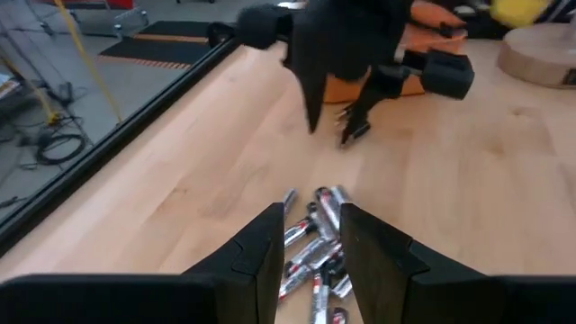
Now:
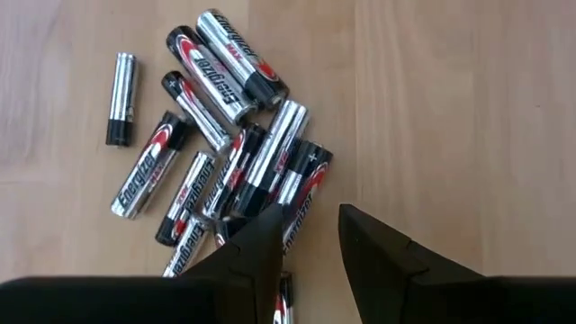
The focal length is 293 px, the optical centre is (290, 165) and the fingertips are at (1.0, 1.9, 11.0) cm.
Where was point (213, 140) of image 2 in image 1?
[324, 235]
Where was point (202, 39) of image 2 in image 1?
[332, 194]
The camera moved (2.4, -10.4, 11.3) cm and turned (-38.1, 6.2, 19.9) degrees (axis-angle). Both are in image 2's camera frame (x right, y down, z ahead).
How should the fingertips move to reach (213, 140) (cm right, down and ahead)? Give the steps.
Match in image 1: (324, 235)
Lens distortion: small
Corrected for the turn = (324, 235) rotated by (38.1, -6.2, -19.9) degrees = (280, 23)
Shift in y = 23 - 140 = -117 px
Pixels from centre = 23 - 165 = -142 px
Depth = (focal length * move down - pixels from centre * move ahead) / shift = (293 * (-10.4) - (-142) * 11.3) / (-117) = (-3047.2 - (-1604.6)) / (-117) = -1442.6 / (-117) = 12.3 cm
Right of the camera = (x - centre x) * depth / focal length = (213 - 290) * 12.3 / 293 = -3.2 cm
Down from the camera = (y - centre y) * depth / focal length = (140 - 165) * 12.3 / 293 = -1.0 cm
From the fingertips = (right, down, depth) - fingertips = (-3.2, -1.0, 12.3) - (1.0, 1.9, 11.0) = (-4.2, -2.9, 1.3) cm
If I closed now, would that point be between the fingertips? no
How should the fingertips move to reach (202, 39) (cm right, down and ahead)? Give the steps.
Match in image 1: (332, 194)
Lens distortion: small
Corrected for the turn = (332, 194) rotated by (38.1, -6.2, -19.9) degrees = (274, -31)
Shift in x = 274 - 202 = 72 px
Pixels from centre = 274 - 290 = -16 px
Depth = (focal length * move right - pixels from centre * move ahead) / shift = (293 * 2.4 - (-16) * 11.3) / 72 = (703.2 - (-180.8)) / 72 = 884 / 72 = 12.3 cm
Right of the camera = (x - centre x) * depth / focal length = (202 - 290) * 12.3 / 293 = -3.7 cm
Down from the camera = (y - centre y) * depth / focal length = (39 - 165) * 12.3 / 293 = -5.3 cm
From the fingertips = (right, down, depth) - fingertips = (-3.7, -5.3, 12.3) - (1.0, 1.9, 11.0) = (-4.7, -7.2, 1.3) cm
If I closed now, would that point be between the fingertips? no
